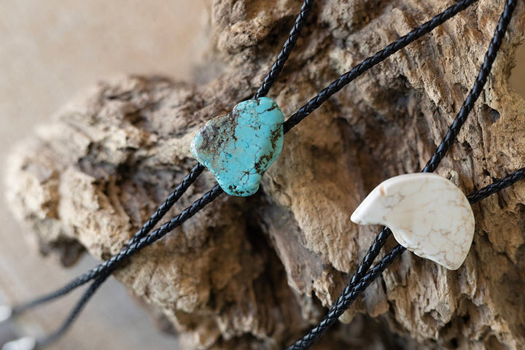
Between the crescent-shaped white stone at <423, 216> and pixel <169, 169>, the one that comes first in depth is the crescent-shaped white stone at <423, 216>.
Between the turquoise stone at <241, 145> and pixel <149, 116>, the one that comes first in depth is the turquoise stone at <241, 145>.
Pixel <316, 263> is at a depth of 30 cm.
Pixel <149, 167> is at a depth of 32 cm.
The distance from the crescent-shaped white stone at <423, 216> to the turquoise stone at <241, 145> is 7 cm.
A straight line from pixel <149, 167> to pixel <169, 169> would be 1 cm long.
